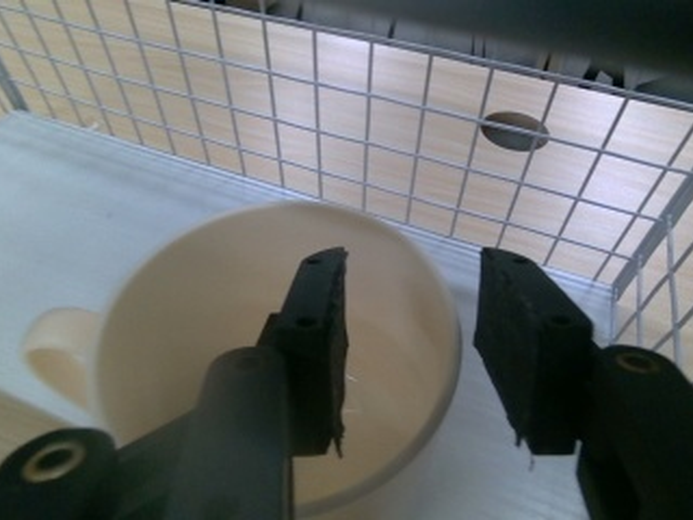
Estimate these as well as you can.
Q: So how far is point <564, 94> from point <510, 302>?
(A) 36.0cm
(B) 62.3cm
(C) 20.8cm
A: (A)
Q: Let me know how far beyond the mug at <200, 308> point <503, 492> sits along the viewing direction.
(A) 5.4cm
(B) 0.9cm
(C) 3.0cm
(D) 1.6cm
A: (C)
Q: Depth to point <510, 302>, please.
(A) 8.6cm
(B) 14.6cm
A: (A)
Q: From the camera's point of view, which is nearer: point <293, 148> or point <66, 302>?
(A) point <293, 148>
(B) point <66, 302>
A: (B)
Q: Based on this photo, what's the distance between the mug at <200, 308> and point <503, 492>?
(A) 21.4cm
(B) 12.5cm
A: (B)
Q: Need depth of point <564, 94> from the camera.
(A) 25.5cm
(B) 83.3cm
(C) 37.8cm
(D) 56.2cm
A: (C)
